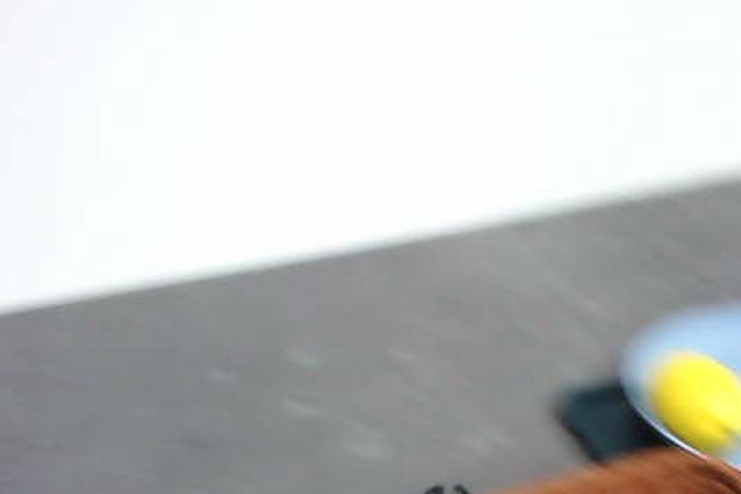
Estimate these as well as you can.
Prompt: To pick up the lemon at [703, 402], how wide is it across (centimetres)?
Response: Around 7.0 cm

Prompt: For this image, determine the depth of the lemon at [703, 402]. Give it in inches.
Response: Around 20.2 in

